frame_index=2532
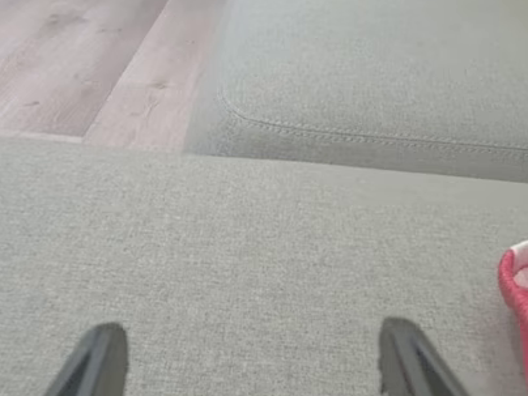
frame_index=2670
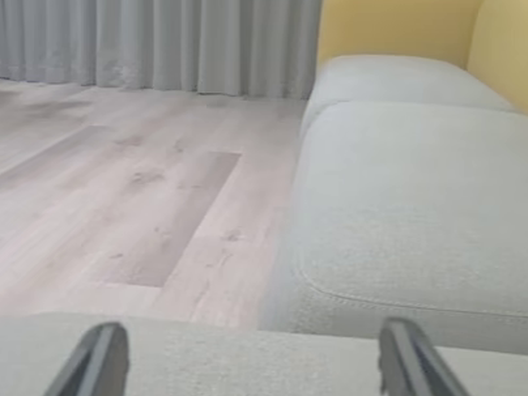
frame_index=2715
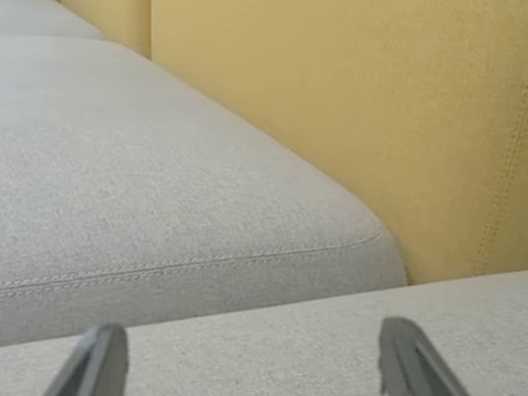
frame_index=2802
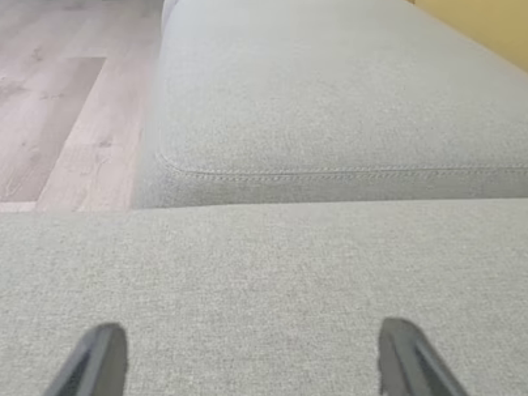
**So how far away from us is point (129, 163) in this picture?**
155 cm.

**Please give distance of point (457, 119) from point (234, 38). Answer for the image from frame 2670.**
263 cm.

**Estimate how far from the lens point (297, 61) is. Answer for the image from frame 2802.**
89 cm.

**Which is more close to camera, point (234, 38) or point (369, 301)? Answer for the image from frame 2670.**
Point (369, 301).

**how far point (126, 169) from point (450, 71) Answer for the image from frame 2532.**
40 cm.

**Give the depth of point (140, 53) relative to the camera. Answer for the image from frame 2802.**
254 cm.

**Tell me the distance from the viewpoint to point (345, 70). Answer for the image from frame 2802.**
85 cm.

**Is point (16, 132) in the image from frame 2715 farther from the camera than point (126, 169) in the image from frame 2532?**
Yes.

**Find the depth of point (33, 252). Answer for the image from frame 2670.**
152 cm.

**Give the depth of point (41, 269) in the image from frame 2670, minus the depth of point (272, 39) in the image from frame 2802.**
41 cm.

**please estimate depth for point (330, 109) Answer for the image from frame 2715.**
79 cm.

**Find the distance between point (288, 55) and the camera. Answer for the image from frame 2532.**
69 cm.

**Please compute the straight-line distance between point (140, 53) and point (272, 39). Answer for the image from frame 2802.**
163 cm.

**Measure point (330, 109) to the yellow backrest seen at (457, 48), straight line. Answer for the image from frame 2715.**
22 cm.

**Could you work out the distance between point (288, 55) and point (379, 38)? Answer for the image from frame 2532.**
11 cm.

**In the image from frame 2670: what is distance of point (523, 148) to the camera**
114 cm.

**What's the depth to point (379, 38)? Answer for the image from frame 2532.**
73 cm.

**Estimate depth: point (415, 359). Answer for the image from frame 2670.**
9 cm.

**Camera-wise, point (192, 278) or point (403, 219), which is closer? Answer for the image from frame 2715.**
Point (192, 278).

